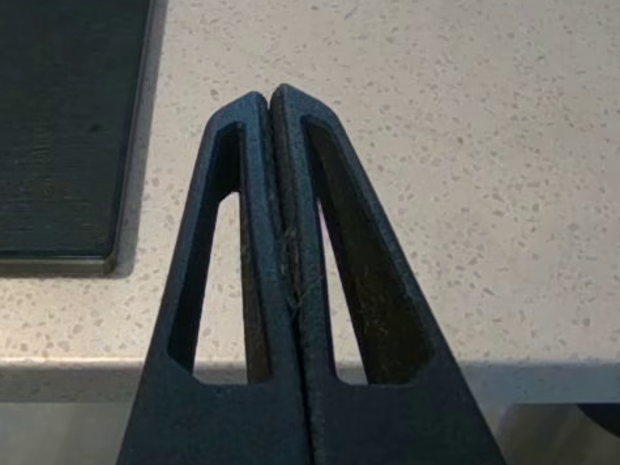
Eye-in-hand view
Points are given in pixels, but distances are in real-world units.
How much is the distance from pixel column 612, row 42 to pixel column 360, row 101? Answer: ~13.1 centimeters
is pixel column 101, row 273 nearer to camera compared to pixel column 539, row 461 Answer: yes
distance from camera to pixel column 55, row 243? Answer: I'd estimate 36.0 centimeters.
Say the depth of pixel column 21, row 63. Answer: 42.4 centimeters or so.
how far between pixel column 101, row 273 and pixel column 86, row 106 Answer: About 9.8 centimeters apart.
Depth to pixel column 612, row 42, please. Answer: Estimated at 43.2 centimeters.
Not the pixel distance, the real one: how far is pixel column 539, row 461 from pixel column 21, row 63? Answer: I'd say 79.5 centimeters.
